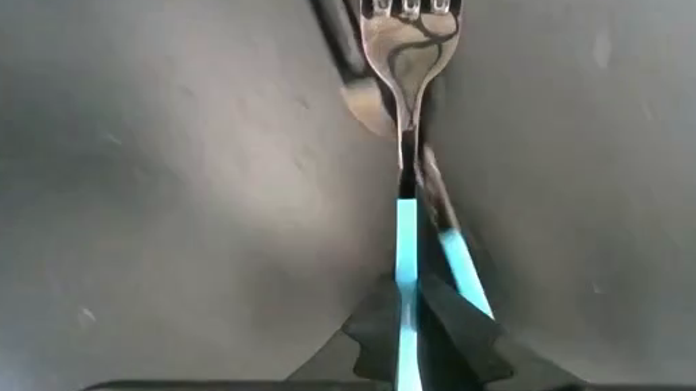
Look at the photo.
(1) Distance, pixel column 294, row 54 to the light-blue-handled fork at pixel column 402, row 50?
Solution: I'd say 3.0 centimeters.
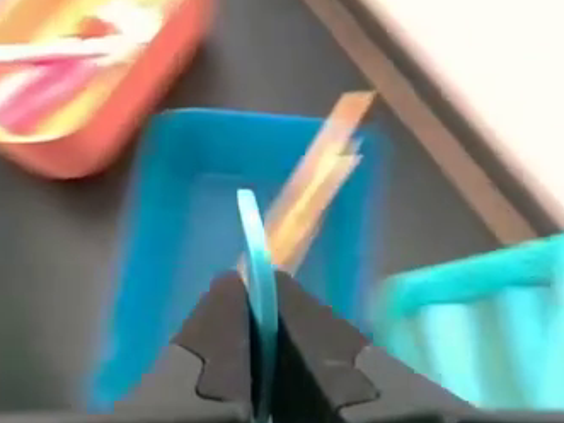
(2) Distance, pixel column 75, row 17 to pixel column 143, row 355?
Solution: I'd say 29.4 centimeters.
